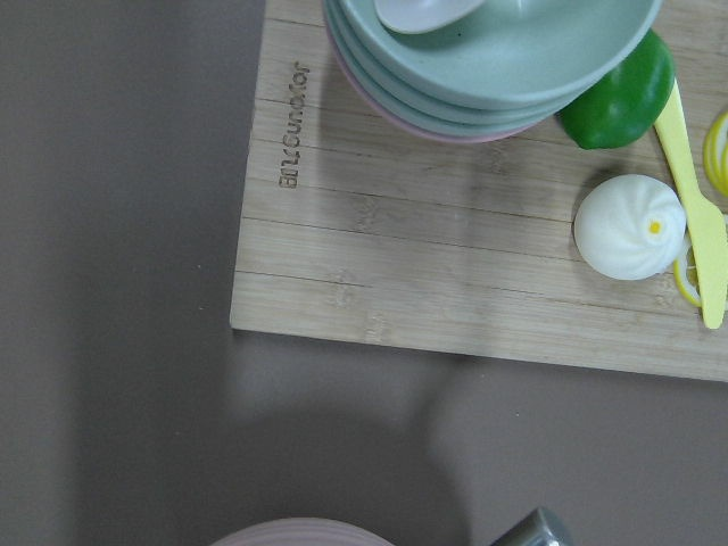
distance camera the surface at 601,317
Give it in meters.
roughly 0.319m
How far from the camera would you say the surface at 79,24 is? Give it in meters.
roughly 0.298m
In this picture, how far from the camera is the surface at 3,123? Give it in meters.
roughly 0.298m
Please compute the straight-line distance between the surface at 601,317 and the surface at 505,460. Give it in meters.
roughly 0.106m
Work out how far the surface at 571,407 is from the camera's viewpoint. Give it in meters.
roughly 0.328m
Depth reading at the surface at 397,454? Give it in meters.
roughly 0.323m
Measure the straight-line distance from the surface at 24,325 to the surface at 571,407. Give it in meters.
roughly 0.331m
